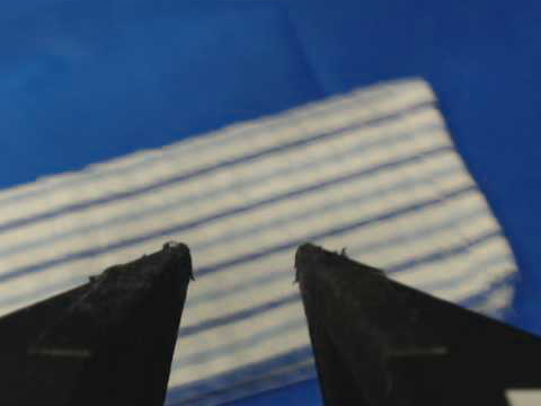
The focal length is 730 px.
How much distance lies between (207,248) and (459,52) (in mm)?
183

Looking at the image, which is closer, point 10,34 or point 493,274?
point 493,274

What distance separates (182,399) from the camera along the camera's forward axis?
12.39 inches

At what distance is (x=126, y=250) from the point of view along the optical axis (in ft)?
1.152

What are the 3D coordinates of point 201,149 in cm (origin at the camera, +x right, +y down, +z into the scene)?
(-3.6, -2.8, 38.1)

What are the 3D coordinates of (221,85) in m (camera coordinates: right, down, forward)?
(-0.027, -0.065, 0.406)

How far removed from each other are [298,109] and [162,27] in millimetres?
101

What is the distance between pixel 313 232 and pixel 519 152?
11.5 centimetres

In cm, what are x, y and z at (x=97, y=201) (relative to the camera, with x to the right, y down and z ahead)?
(-8.7, -0.1, 36.6)

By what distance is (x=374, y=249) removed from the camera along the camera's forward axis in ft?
1.140

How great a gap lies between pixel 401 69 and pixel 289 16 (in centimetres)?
7.5

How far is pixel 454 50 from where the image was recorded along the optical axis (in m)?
0.416

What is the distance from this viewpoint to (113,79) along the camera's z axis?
1.347 ft

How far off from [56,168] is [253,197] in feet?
0.343

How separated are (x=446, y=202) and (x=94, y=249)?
0.567ft

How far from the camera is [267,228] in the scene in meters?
0.355

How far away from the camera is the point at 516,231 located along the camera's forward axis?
13.94 inches

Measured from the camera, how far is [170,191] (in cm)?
36.8

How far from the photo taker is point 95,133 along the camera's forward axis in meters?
0.391
